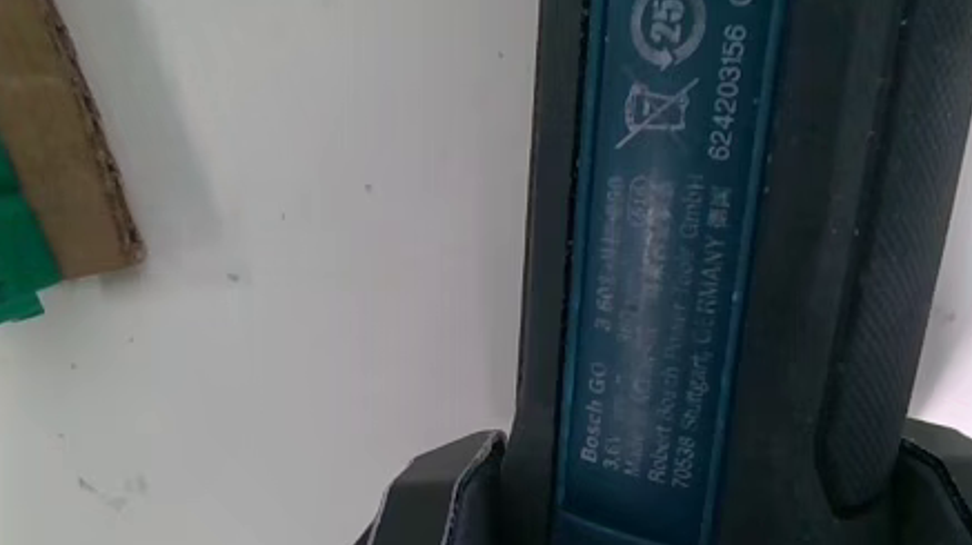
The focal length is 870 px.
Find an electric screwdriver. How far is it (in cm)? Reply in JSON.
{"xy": [764, 30], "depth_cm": 6.2}
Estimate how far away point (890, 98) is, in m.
0.065
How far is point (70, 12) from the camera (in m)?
0.105
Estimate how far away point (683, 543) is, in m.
0.074
